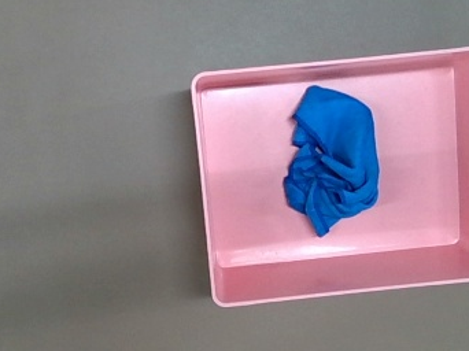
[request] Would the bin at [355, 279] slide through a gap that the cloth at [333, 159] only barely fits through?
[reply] no
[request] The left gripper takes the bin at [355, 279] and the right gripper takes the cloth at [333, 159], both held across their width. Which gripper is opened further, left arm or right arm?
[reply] left arm
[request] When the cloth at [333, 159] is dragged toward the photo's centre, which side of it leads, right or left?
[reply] left
